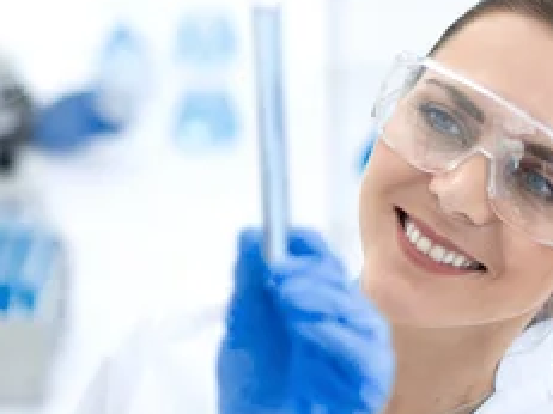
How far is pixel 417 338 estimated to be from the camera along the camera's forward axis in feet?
4.58

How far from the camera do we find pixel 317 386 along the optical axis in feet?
3.68

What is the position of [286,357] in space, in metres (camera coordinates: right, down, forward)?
(0.01, 0.09, 1.17)

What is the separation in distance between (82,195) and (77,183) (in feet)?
0.12

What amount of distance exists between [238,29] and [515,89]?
69.4 inches

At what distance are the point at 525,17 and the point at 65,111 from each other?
1511 millimetres

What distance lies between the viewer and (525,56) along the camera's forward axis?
1.29 metres

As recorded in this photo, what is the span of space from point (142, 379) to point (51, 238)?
95cm

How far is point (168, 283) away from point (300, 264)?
1.31m

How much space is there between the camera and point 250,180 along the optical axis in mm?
2676

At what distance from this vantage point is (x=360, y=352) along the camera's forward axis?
110 cm

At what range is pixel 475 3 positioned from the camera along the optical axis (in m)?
1.40

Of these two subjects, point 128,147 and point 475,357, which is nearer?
point 475,357

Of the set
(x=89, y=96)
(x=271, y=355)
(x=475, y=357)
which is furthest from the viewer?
(x=89, y=96)

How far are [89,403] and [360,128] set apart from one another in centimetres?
111

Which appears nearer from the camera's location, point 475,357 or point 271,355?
point 271,355

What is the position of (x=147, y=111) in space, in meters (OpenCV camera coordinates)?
(-0.19, -0.14, 2.88)

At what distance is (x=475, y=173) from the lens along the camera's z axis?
1.25m

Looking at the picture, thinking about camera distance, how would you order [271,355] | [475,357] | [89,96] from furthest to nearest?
[89,96], [475,357], [271,355]

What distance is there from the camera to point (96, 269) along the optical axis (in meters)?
2.50

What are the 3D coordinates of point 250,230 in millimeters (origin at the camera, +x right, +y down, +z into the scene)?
(-16, 14, 1175)

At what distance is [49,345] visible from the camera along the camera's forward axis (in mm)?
2206

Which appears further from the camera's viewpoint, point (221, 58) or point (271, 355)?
point (221, 58)
